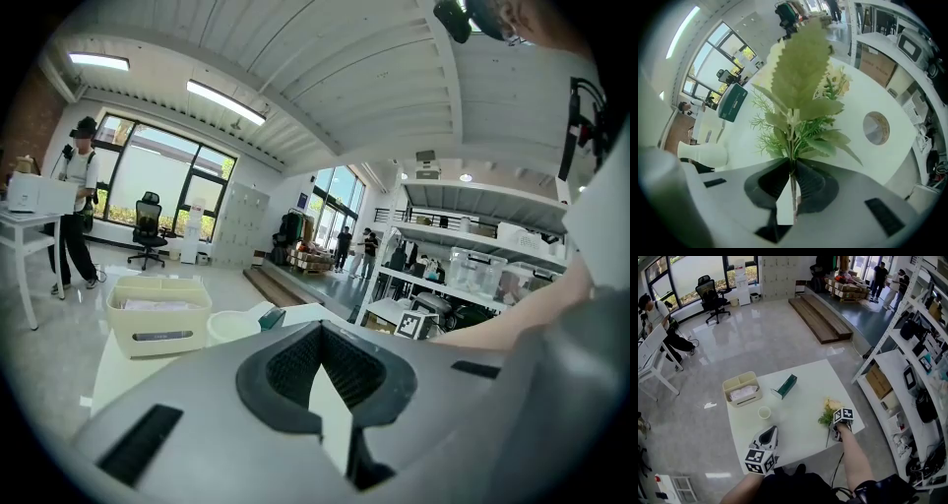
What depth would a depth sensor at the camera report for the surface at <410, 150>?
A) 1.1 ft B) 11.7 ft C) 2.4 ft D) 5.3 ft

D)

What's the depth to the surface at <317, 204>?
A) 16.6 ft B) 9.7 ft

A)

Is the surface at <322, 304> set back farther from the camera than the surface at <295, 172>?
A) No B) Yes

A)

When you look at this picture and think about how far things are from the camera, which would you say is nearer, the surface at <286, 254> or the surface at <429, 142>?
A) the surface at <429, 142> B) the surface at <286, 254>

A)

